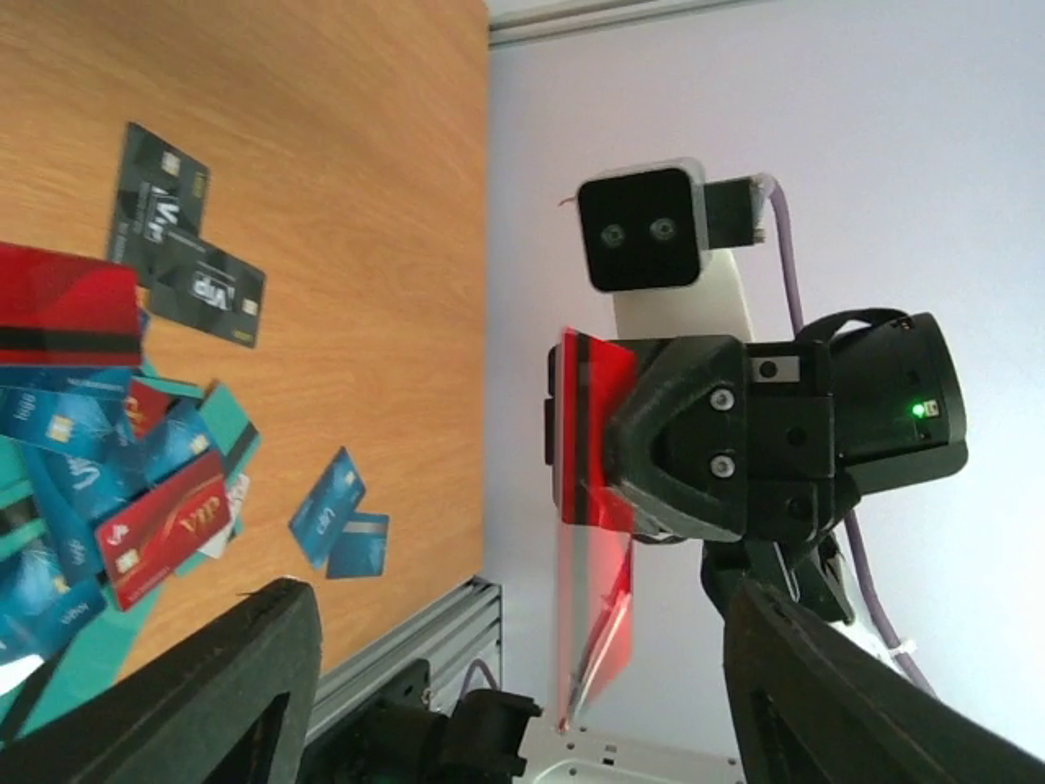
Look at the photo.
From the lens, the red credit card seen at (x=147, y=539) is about 33.8cm away.
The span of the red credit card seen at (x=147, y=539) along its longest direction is 8.2cm.
